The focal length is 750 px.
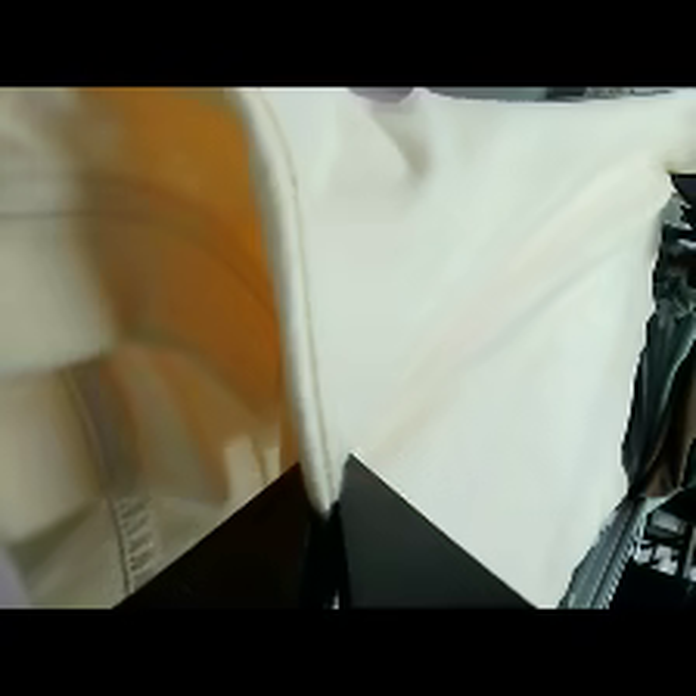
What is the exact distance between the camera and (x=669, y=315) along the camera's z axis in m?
0.866

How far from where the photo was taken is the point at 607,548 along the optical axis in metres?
0.865

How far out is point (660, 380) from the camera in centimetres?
91.0

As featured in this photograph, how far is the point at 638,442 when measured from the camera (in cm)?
92.3

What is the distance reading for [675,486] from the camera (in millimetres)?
964

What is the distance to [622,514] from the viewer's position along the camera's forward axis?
36.81 inches

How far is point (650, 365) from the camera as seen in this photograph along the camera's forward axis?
0.907m

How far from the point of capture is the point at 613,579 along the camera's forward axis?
82.5cm

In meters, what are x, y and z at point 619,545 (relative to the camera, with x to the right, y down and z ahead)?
(0.348, 0.219, 0.879)

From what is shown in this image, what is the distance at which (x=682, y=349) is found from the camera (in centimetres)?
87.7

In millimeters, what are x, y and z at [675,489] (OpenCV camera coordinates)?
(456, 168, 969)
